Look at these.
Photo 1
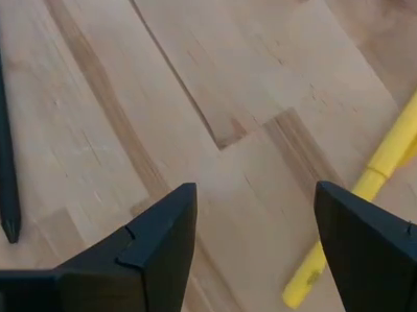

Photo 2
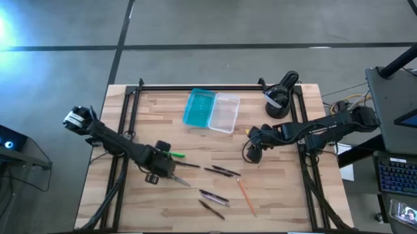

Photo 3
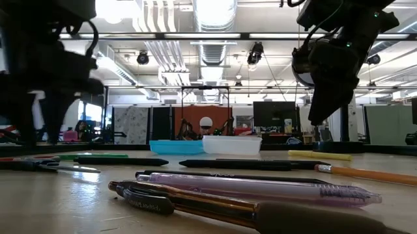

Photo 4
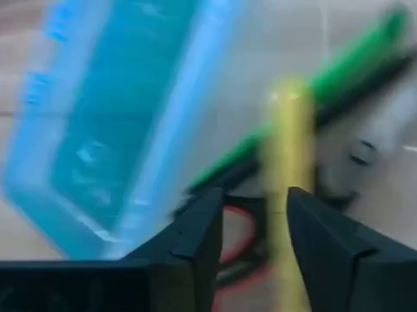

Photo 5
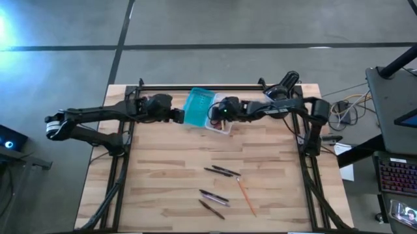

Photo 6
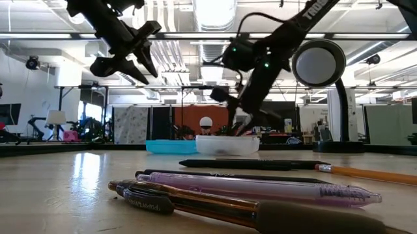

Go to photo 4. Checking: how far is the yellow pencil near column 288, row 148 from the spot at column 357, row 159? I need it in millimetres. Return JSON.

{"estimate_mm": 33}

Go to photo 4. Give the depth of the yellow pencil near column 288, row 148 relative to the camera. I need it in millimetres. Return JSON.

{"estimate_mm": 129}

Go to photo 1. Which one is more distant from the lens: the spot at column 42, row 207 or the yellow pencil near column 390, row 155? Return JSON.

{"estimate": "spot at column 42, row 207"}

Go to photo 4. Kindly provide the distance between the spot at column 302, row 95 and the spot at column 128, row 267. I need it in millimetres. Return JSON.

{"estimate_mm": 113}

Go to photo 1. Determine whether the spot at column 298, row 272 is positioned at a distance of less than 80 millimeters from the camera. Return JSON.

{"estimate": false}

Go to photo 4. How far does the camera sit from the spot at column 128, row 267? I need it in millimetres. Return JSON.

{"estimate_mm": 34}

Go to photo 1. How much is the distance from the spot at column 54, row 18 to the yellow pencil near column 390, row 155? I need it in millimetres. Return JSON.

{"estimate_mm": 198}

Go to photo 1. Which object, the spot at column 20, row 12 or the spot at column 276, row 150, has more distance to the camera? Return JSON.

{"estimate": "spot at column 20, row 12"}

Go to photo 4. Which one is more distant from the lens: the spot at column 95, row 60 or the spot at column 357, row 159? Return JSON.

{"estimate": "spot at column 95, row 60"}

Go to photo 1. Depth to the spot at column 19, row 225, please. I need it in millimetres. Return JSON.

{"estimate_mm": 193}

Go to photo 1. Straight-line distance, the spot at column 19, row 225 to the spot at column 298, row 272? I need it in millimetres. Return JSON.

{"estimate_mm": 150}

